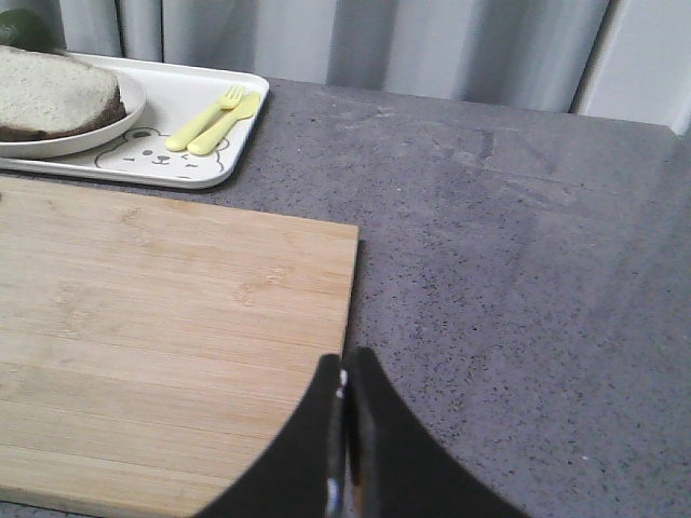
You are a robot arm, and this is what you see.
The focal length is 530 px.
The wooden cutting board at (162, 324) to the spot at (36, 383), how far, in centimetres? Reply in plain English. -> distance from the wooden cutting board at (162, 324) to the spot at (36, 383) is roughly 7.1 cm
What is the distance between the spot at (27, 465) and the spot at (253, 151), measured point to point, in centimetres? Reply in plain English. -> The actual distance between the spot at (27, 465) and the spot at (253, 151) is close to 36.0 cm.
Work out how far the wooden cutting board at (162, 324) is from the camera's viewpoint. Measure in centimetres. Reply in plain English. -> The depth of the wooden cutting board at (162, 324) is 32.3 cm.
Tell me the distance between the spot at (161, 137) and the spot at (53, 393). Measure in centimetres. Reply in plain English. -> From the spot at (161, 137) to the spot at (53, 393) it is 32.4 cm.
